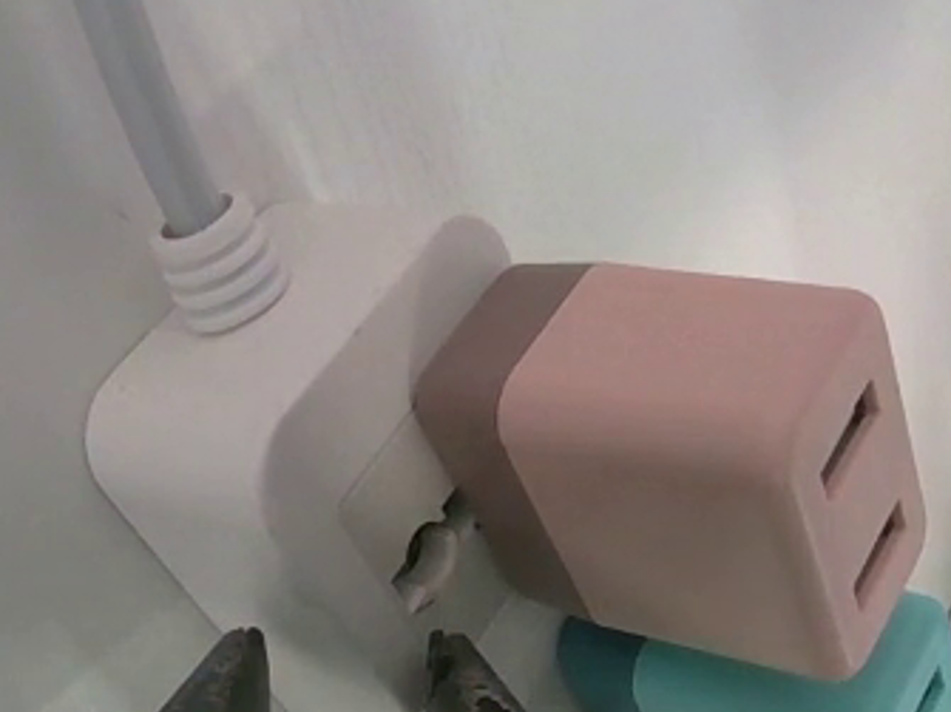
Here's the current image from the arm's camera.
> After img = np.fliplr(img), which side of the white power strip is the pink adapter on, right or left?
Left
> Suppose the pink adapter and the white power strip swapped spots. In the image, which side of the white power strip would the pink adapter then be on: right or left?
Left
